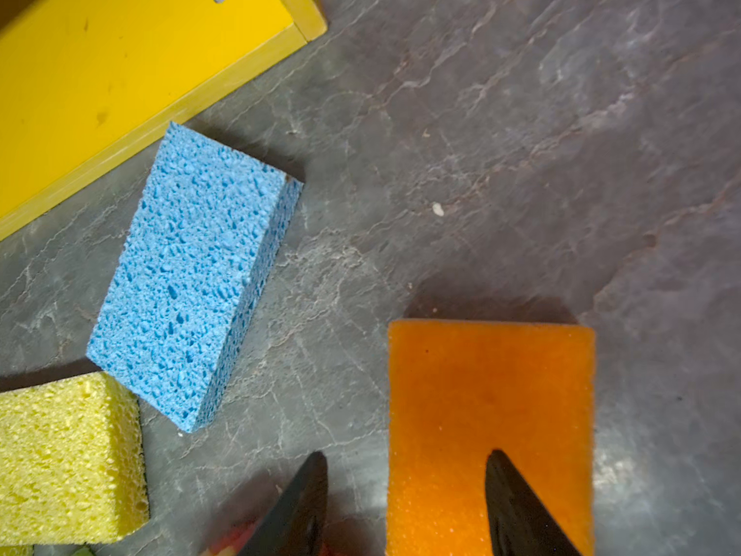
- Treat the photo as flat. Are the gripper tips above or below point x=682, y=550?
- above
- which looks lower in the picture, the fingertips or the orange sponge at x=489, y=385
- the fingertips
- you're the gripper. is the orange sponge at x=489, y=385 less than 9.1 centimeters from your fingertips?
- yes
